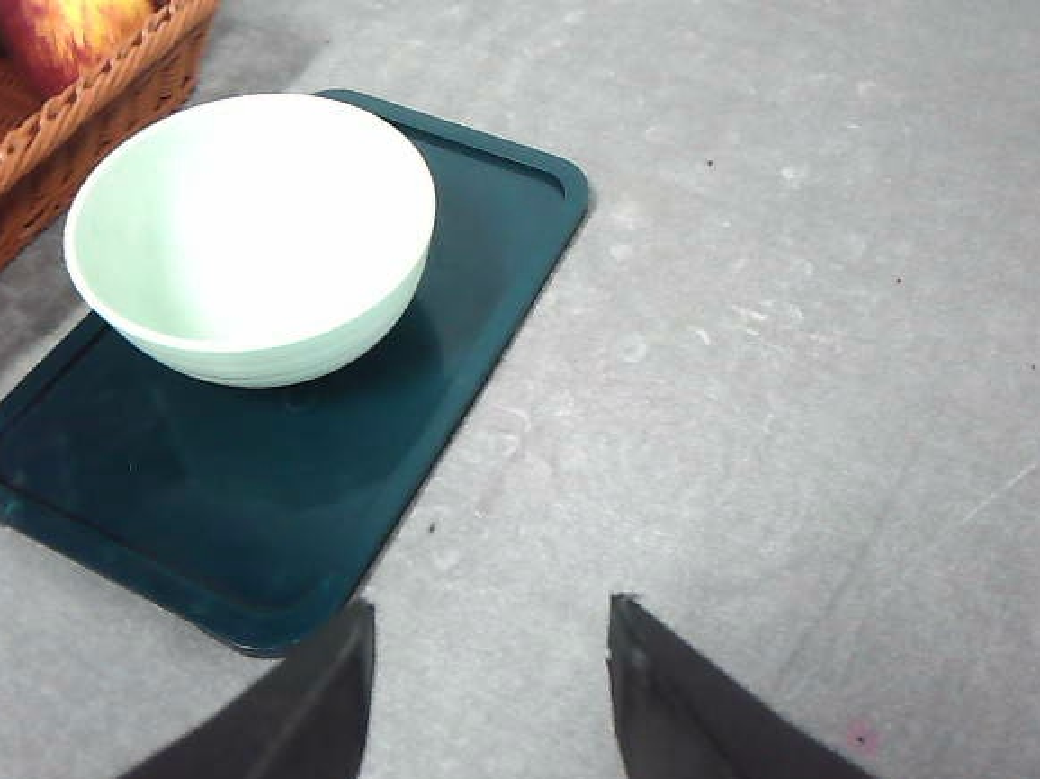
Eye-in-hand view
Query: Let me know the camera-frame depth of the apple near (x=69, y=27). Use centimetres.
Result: roughly 36.0 cm
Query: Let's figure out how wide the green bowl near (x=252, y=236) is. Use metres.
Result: roughly 0.129 m
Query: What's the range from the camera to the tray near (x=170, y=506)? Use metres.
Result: roughly 0.301 m
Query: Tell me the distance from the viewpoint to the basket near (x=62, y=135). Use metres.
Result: roughly 0.335 m
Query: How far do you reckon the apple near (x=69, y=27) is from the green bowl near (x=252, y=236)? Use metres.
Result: roughly 0.126 m
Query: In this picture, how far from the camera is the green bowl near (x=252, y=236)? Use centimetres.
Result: roughly 35.0 cm
